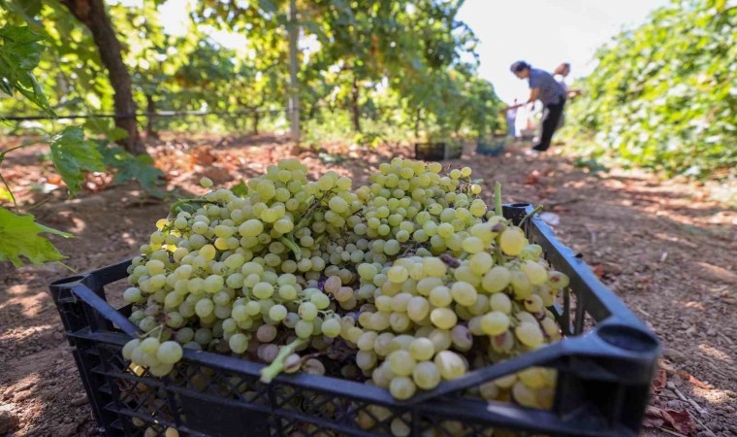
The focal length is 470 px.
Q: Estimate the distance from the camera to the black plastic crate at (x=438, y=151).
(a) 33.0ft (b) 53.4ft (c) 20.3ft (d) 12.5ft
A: d
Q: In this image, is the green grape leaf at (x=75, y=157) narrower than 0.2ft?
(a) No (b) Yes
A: a
